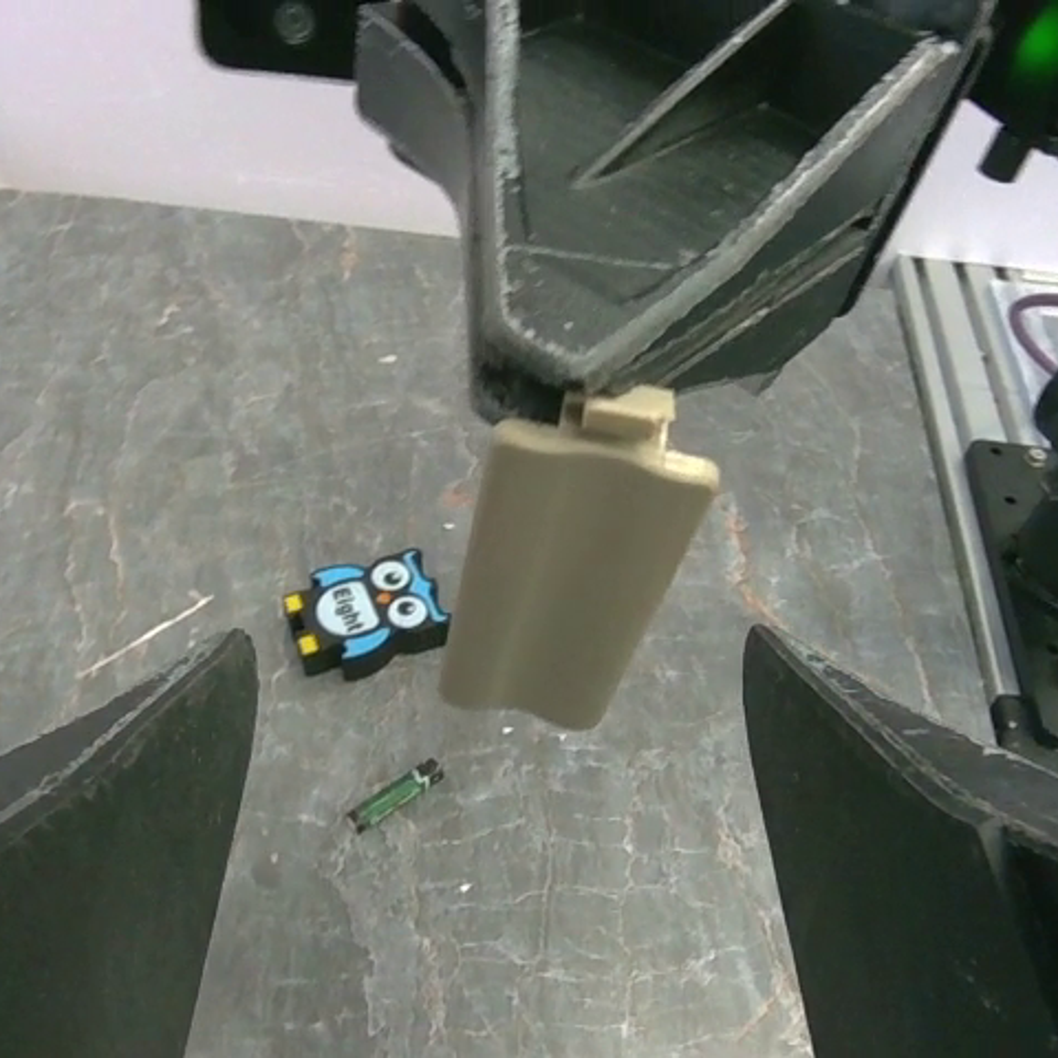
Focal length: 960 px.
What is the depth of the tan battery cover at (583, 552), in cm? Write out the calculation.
Actual span ≈ 2.3 cm
Opposite edges: (472, 528), (675, 572)
Span in pixels = √((675 − 472)² + (572 − 528)²) = 208 px
Distance from the camera = focal length × actual span ÷ span in pixels = 960 × 2.3 ÷ 208 = 10.6 cm
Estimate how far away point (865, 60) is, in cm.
12.9
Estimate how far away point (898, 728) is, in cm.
10.1
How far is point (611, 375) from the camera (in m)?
0.094
